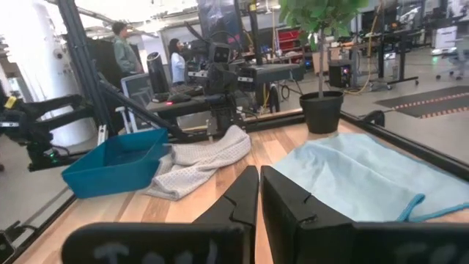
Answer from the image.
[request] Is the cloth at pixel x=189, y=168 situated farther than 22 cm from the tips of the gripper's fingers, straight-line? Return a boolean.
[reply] true
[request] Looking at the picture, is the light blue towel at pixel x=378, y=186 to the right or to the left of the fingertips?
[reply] right
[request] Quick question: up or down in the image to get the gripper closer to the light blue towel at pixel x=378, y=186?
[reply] down
